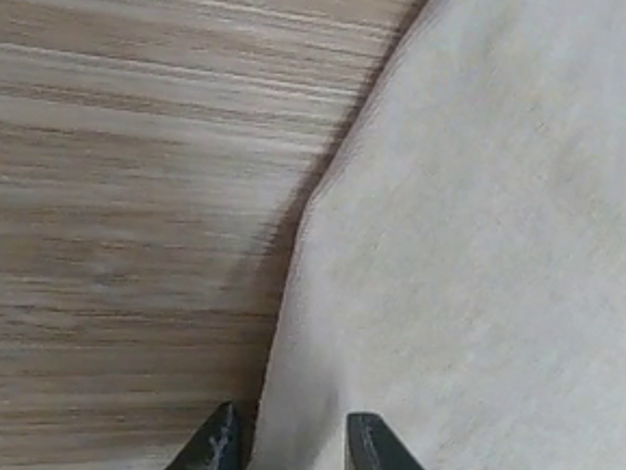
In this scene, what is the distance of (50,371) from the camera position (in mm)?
137

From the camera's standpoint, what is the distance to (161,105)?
5.23 inches

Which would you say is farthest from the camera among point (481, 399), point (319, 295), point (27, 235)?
point (481, 399)

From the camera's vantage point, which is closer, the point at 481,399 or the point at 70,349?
the point at 70,349

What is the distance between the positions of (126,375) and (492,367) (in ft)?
0.25

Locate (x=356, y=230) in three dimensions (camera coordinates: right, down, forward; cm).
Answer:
(0.8, -0.1, 15.3)

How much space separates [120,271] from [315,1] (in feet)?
0.17

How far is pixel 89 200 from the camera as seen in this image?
132 mm

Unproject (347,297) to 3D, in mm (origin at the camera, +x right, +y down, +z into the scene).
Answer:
(6, 12, 155)

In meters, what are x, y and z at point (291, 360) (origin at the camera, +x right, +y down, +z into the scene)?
(-0.004, 0.023, 0.152)

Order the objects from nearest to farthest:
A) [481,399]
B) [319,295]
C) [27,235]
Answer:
[27,235] < [319,295] < [481,399]

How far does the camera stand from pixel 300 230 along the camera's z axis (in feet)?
0.48

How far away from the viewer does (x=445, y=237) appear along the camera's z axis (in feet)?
0.53

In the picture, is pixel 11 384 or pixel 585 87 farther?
pixel 585 87

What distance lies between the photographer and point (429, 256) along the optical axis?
0.16 metres

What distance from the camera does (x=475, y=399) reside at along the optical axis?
0.574 feet

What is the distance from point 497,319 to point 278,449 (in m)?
0.05

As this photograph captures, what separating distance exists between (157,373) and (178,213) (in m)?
0.03

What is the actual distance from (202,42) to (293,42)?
15mm

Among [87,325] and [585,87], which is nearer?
[87,325]

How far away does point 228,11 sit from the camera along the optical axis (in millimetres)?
133

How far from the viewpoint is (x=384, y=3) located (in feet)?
0.47
